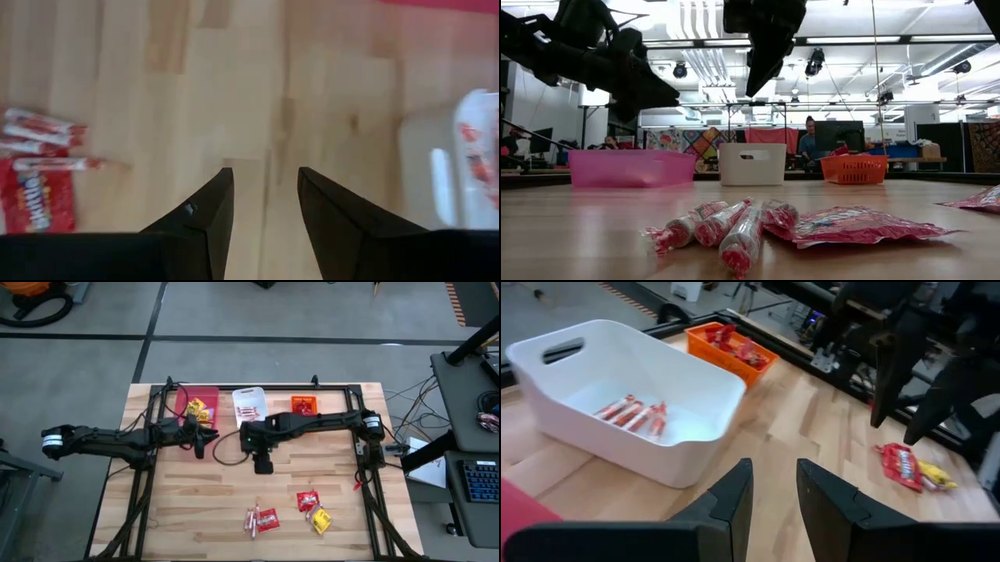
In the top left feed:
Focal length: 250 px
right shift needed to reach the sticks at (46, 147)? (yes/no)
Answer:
No.
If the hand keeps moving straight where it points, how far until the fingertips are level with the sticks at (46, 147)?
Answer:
0.129m along the approach axis.
